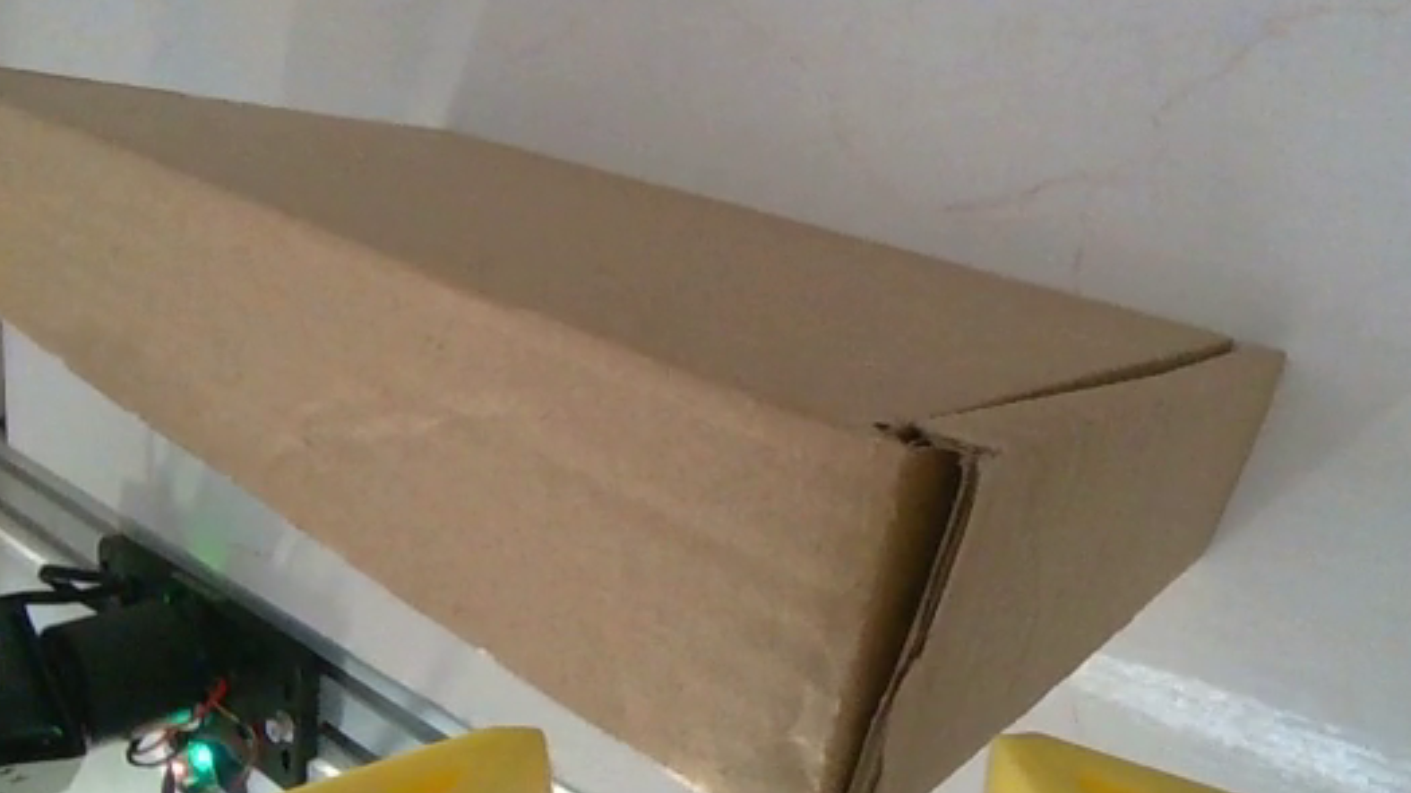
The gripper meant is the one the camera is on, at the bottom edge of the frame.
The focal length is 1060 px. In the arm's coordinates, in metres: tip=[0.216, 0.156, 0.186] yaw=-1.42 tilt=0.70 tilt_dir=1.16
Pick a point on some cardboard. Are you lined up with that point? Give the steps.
Cardboard: pixel (796, 495)
Spot straight below the gripper: (824, 741)
Error right in the image: about -0.002 m
Error up in the image: about 0.024 m
Image right, in the arm's axes = (cos(yaw), sin(yaw)) = (cos(-1.42), sin(-1.42)) = (0.150, -0.989)
Image up, in the arm's axes = (-sin(yaw), cos(yaw)) = (0.989, 0.150)
Move = error right * image right + error up * image up = -0.002 * (0.150, -0.989) + 0.024 * (0.989, 0.150) = (0.023, 0.006) m
Target = tip + move = (0.216, 0.156) + (0.023, 0.006) = (0.239, 0.162) m
Distance to move = sqrt(0.023^2 + 0.006^2) = 0.024 m
Lined up (within 0.02 m)? 0.024 >= 0.02, so no
